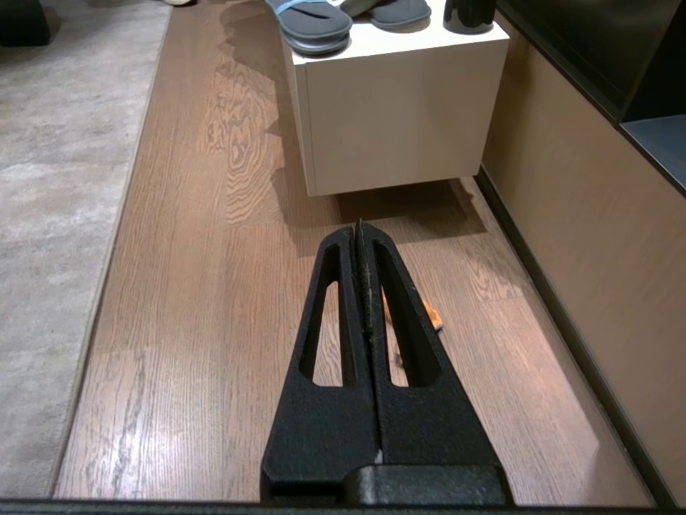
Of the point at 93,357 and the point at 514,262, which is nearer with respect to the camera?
the point at 93,357

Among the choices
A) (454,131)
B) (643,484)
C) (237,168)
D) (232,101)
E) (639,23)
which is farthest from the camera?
(232,101)

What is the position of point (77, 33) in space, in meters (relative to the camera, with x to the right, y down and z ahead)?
(-1.116, -0.936, 1.835)

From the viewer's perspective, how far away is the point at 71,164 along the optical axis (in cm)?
124.2

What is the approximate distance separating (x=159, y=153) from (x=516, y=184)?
94.7 centimetres

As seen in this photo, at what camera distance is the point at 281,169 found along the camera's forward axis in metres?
1.22

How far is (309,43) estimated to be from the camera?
0.78 metres

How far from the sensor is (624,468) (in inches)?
28.58

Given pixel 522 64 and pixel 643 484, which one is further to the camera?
pixel 522 64

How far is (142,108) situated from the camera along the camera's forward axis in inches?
56.43

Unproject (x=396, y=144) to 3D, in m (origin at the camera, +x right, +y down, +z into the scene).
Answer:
(0.103, -0.226, 0.929)

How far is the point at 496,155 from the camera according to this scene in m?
1.05

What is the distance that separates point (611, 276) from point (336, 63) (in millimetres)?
563

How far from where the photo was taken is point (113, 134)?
1342 mm

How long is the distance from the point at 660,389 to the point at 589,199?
11.78 inches

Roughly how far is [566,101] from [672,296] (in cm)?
35.3

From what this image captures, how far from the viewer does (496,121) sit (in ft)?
3.33
